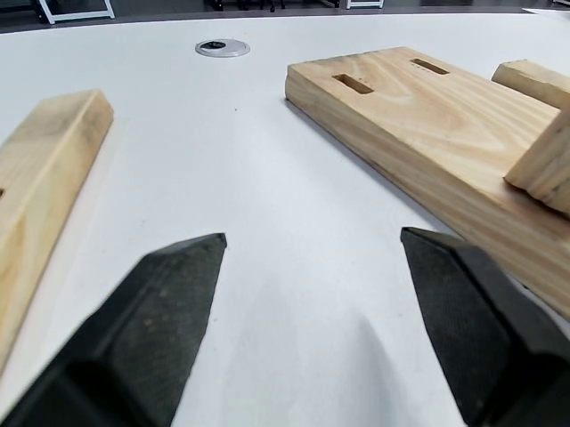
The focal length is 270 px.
Prompt: the depth at pixel (445, 92) in millimeters? Roughly is fine.
Response: 207 millimetres.

Prompt: Looking at this photo, what's the depth of pixel (294, 404) in millimeters? Roughly is fine.
Response: 95 millimetres.

Prompt: how far is pixel (297, 414) from pixel (256, 358) in real life
Measure in millimeters. Roughly is fine.
Response: 24 millimetres.

Prompt: depth of pixel (470, 169)
Measure in millimeters. Roughly is fine.
Response: 142 millimetres.

Prompt: Which lies at a shorter distance from the camera: pixel (256, 358) or pixel (357, 202)?
Response: Pixel (256, 358).

Prompt: please estimate depth for pixel (297, 414)
Measure in millimeters. Roughly is fine.
Response: 93 millimetres.

Prompt: Need depth of pixel (210, 257) from the camera. Measure in millimeters. Roughly is fine.
Response: 86 millimetres.

